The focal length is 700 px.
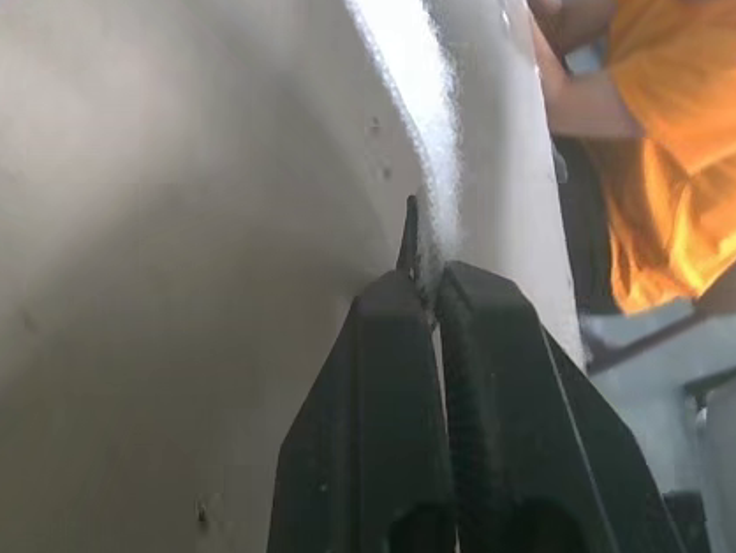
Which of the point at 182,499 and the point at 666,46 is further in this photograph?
the point at 666,46

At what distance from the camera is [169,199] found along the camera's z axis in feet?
0.325

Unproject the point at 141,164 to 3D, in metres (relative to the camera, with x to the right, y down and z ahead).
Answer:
(-0.032, -0.016, 0.098)

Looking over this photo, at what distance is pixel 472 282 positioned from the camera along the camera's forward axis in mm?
87

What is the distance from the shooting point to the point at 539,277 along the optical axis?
186mm

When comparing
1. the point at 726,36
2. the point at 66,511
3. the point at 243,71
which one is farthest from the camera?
the point at 726,36

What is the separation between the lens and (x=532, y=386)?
0.068 metres

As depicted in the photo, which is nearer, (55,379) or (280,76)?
(55,379)

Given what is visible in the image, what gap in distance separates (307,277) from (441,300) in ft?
0.101

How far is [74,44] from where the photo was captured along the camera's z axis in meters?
0.097

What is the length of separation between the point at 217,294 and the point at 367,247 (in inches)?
1.52

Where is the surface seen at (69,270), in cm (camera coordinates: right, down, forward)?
(-3.6, -0.1, 8.3)

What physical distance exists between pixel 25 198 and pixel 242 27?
6.2 cm

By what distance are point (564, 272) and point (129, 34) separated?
0.143 meters

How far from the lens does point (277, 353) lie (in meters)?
0.101

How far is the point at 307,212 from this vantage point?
121 millimetres

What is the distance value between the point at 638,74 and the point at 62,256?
0.899 m

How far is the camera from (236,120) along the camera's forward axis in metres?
0.117

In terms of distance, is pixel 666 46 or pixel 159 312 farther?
pixel 666 46

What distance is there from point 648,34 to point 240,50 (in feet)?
3.078

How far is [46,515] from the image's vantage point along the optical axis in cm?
7.0

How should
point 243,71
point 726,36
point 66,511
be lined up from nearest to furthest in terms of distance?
1. point 66,511
2. point 243,71
3. point 726,36

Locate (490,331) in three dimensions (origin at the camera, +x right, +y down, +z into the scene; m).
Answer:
(0.013, 0.006, 0.075)
